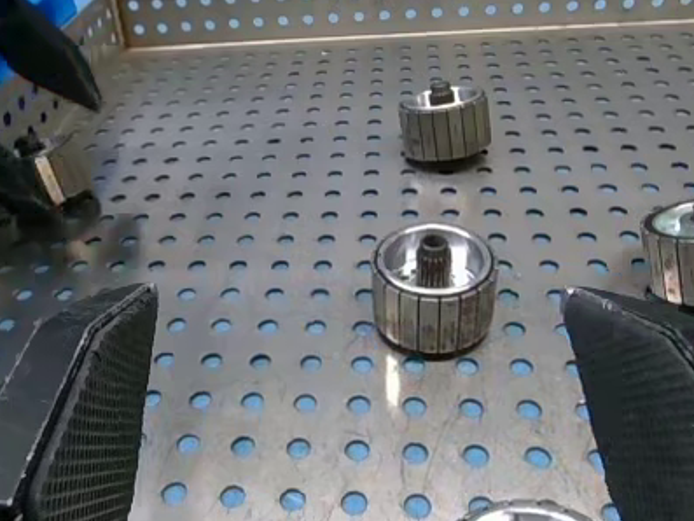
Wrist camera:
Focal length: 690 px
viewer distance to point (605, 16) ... 40 cm
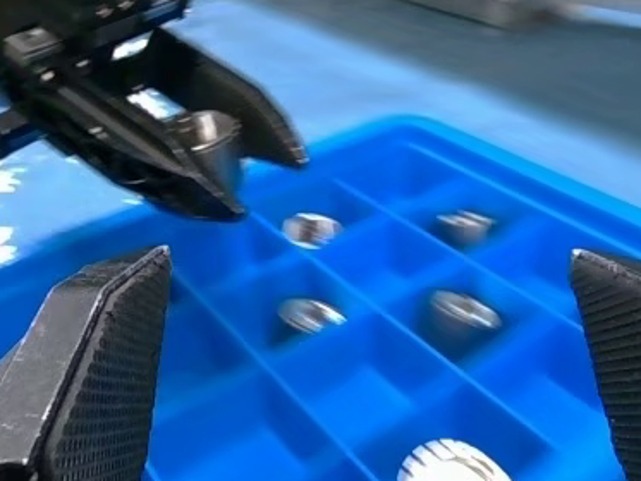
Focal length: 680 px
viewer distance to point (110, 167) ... 22 cm
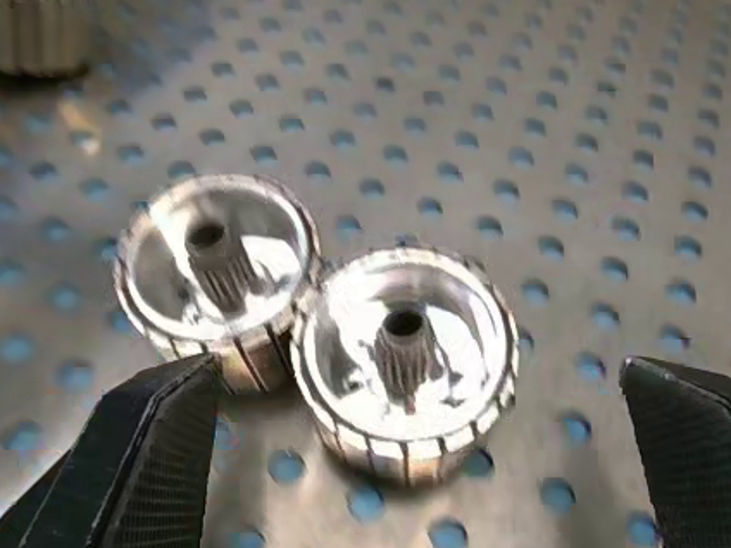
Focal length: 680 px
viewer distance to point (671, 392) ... 9 cm
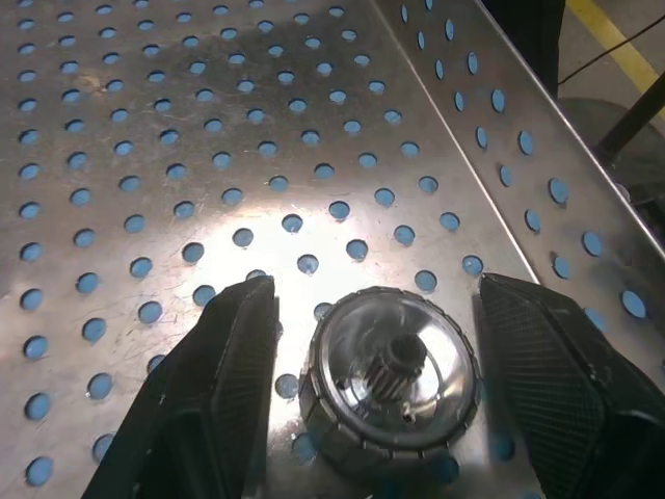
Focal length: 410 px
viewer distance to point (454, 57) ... 13 cm
